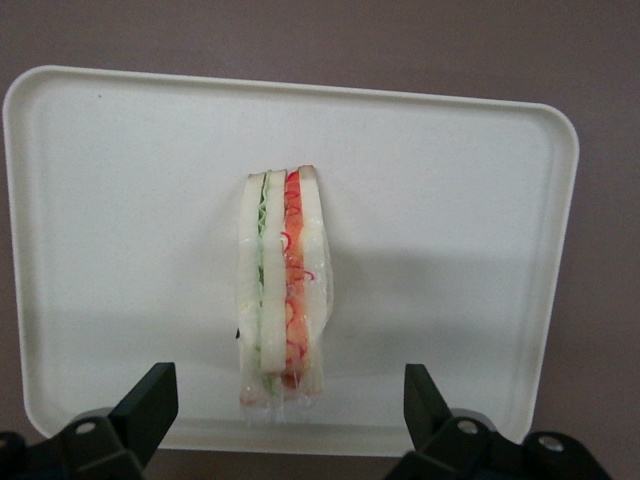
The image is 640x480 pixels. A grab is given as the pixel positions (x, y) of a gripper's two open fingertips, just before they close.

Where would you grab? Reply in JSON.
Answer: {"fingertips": [[218, 278], [350, 271]]}

